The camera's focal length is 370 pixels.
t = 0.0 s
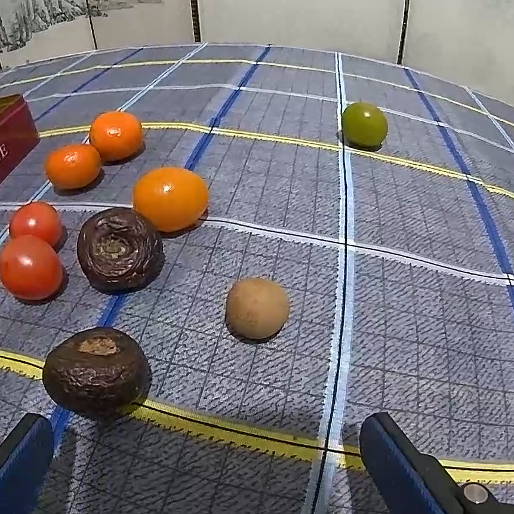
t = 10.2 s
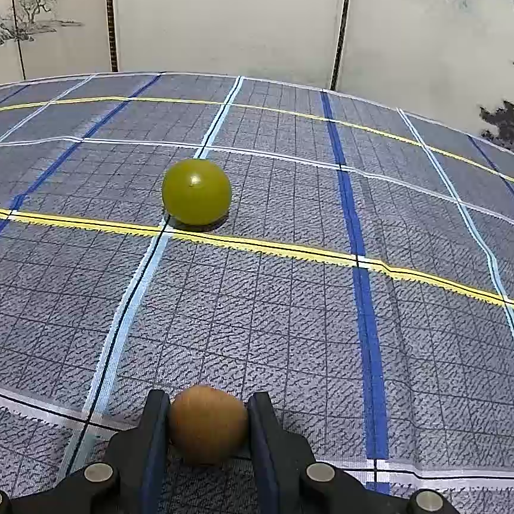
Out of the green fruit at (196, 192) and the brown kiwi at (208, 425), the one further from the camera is the green fruit.
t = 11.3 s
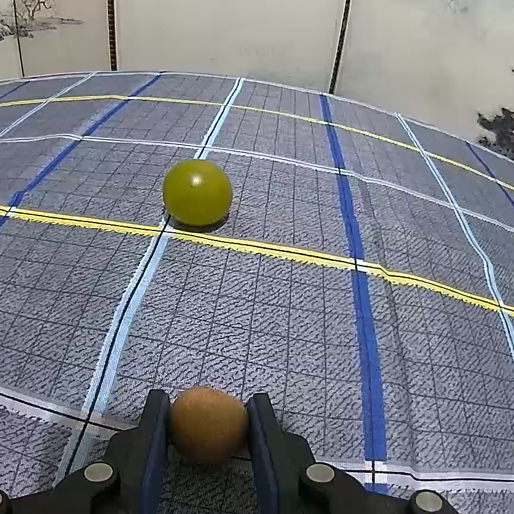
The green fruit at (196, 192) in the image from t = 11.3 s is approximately 36mm in width.
